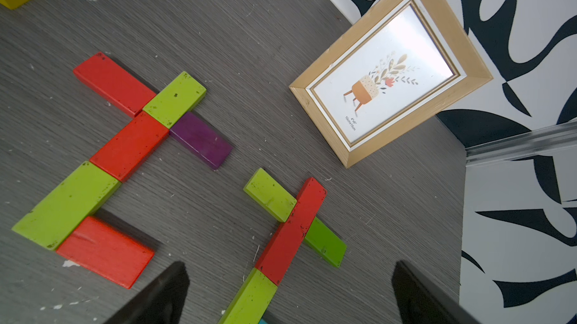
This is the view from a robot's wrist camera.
lateral/vertical alignment correction for the lime green building block at column 179, row 97 122 mm to the left / 33 mm up
How far from the camera would you say the lime green building block at column 179, row 97 is? 225 mm
